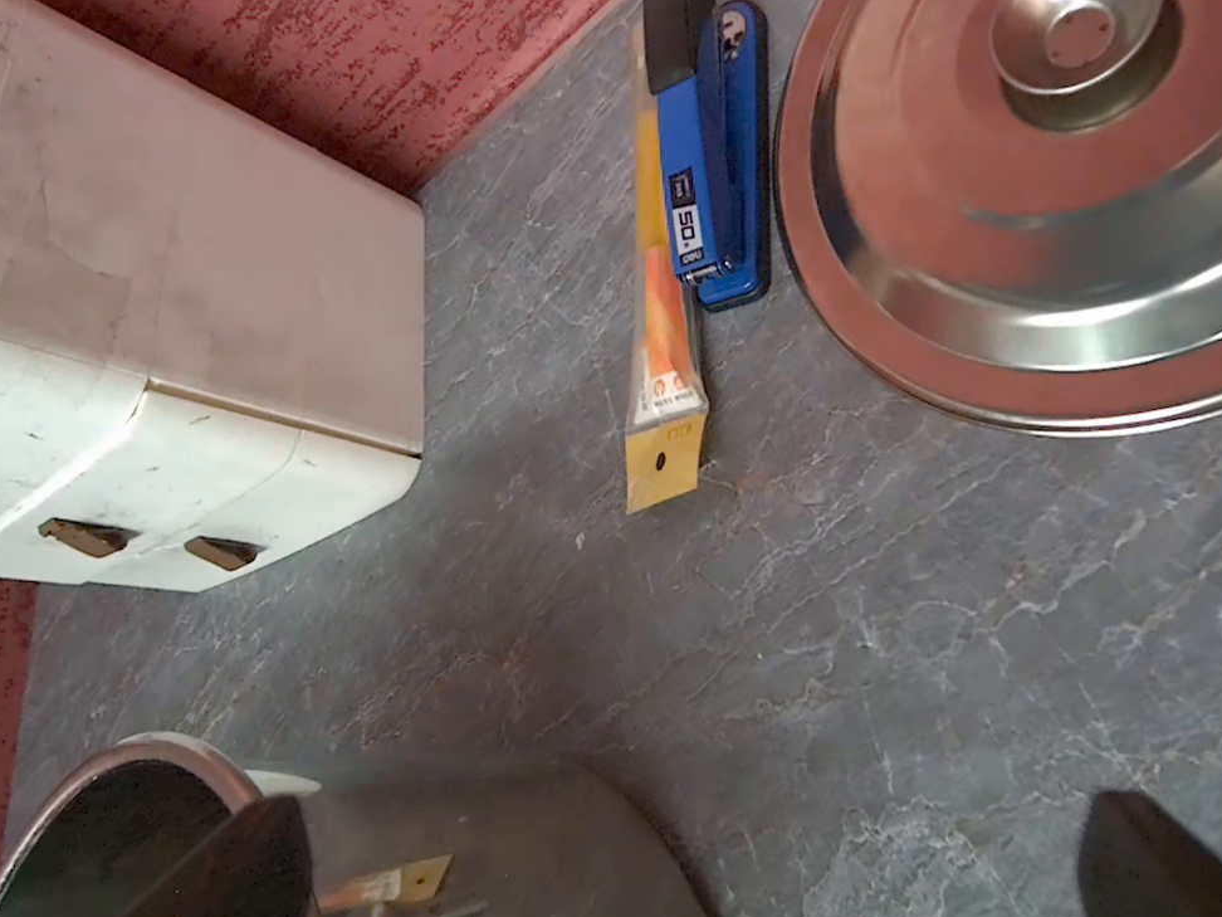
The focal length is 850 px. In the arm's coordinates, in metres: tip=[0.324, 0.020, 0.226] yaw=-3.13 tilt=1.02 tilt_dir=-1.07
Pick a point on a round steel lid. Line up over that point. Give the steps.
Round steel lid: at (1194, 43)
Going straight down, the gripper lands at: (1122, 786)
Gap right in the image ≈ 0.063 m
Gap up in the image ≈ 0.213 m
Image right, in the arm's axes = (cos(yaw), sin(yaw)) = (cos(-3.13), sin(-3.13)) = (-1.000, -0.012)
Image up, in the arm's axes = (-sin(yaw), cos(yaw)) = (0.012, -1.000)
Move = gap right * image right + gap up * image up = 0.063 * (-1.000, -0.012) + 0.213 * (0.012, -1.000) = (-0.060, -0.214) m
New position = tip + move = (0.324, 0.020) + (-0.060, -0.214) = (0.264, -0.194) m
Distance to move = sqrt((-0.060)^2 + (-0.214)^2) = 0.222 m
Lined up before the move (within 0.02 m)? 0.222 >= 0.02, so no
